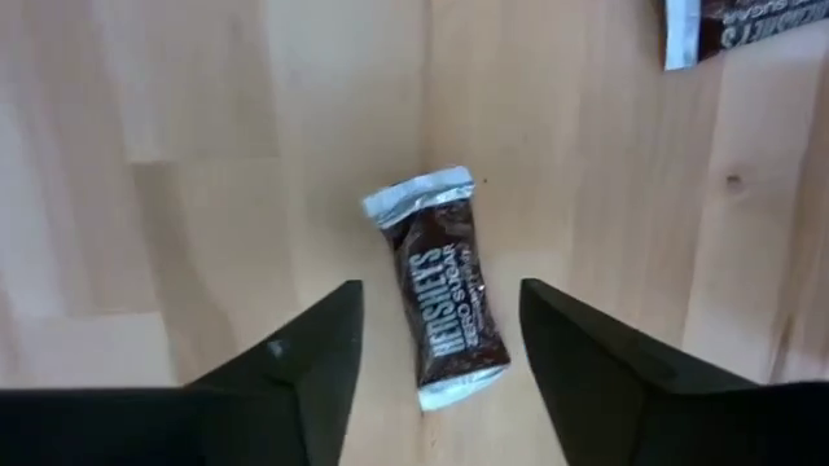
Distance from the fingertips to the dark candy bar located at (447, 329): 18 mm.
